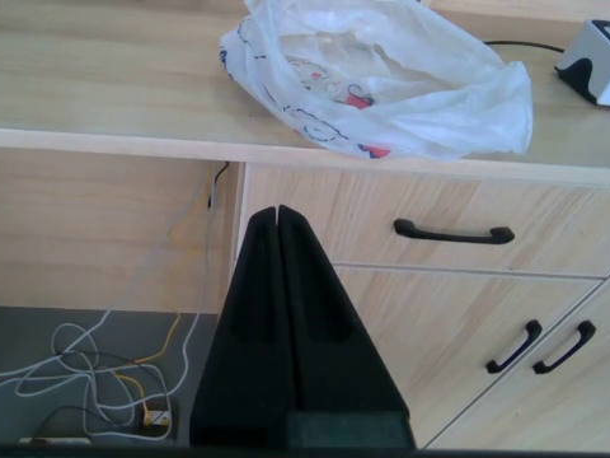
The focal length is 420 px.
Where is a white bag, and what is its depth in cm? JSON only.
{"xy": [365, 70], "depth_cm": 49.1}
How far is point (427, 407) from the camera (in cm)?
72.4
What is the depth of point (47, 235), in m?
1.053
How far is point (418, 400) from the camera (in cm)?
70.7
